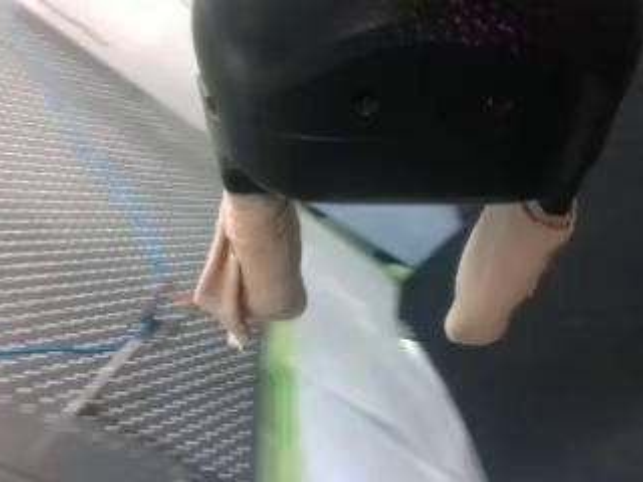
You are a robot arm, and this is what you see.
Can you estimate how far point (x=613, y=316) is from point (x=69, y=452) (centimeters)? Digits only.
74.6
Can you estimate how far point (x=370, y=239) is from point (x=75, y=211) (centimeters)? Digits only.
63.8
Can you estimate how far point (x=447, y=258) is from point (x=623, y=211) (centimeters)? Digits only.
31.6
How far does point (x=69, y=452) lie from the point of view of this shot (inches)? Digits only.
20.0
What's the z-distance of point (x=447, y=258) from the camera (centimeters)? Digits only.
112.7
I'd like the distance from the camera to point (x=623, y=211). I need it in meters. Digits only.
0.928
